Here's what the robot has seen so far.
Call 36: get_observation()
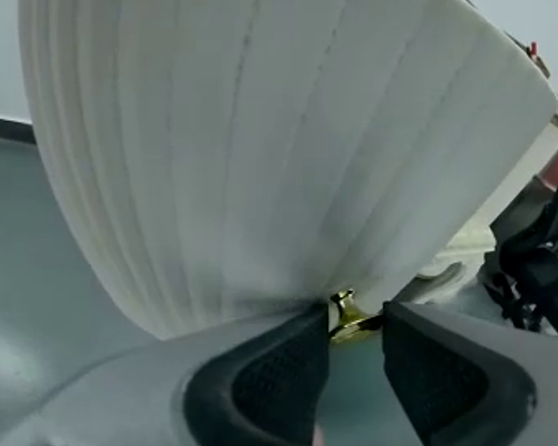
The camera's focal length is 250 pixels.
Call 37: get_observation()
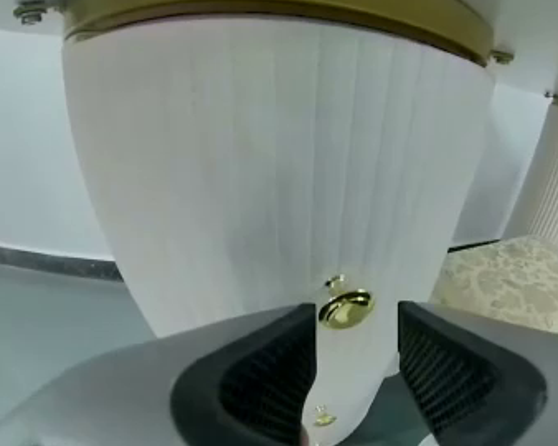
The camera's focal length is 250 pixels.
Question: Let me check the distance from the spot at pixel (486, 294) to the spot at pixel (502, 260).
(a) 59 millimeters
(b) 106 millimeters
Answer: b

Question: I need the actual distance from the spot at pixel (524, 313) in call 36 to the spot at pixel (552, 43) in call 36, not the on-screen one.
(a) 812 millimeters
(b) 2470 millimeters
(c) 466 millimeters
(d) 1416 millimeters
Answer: d

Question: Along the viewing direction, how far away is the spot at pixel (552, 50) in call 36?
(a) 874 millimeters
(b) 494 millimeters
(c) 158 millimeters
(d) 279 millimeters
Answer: b

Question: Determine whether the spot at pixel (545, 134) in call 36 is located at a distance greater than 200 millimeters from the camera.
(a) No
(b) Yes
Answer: b

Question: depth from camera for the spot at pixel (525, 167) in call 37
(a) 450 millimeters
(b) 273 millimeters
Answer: a

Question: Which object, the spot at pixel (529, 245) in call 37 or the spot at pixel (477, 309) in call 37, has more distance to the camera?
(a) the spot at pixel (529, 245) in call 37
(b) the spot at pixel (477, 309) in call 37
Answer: a

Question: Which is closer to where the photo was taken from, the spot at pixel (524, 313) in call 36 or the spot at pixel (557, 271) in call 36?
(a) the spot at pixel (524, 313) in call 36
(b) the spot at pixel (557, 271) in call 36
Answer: b

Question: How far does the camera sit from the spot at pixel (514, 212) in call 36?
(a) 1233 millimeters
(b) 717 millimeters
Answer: a

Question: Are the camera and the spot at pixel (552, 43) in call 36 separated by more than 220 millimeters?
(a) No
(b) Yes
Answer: b

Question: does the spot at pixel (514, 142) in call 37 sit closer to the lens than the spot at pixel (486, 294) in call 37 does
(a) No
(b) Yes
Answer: a

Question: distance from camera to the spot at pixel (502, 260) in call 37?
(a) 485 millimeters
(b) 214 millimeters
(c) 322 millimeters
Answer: c

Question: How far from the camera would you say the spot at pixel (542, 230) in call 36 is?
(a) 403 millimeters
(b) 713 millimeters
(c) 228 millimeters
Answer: b

